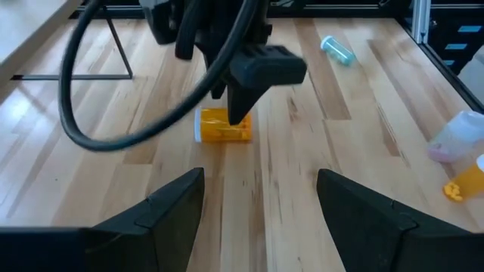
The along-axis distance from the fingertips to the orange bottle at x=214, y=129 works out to 0.198m.
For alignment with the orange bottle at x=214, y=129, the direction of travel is left.
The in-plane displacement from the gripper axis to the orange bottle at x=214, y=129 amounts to 0.048m left and 0.040m down.
